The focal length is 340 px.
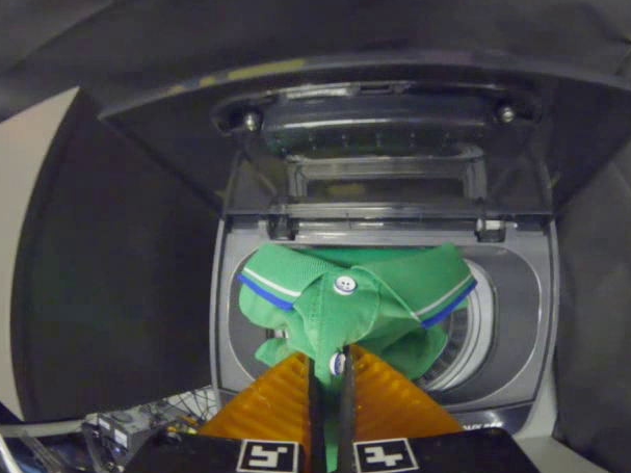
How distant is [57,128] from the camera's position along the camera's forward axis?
0.673 ft

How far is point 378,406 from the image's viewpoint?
9.1 cm

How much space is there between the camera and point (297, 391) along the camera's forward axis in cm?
10.4

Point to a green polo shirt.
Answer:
(355, 305)

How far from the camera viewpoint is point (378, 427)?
0.079m

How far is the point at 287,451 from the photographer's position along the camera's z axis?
62 mm

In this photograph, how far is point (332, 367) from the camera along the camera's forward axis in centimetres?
12.2

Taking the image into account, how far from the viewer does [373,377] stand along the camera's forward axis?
0.111 meters

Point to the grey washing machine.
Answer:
(533, 295)
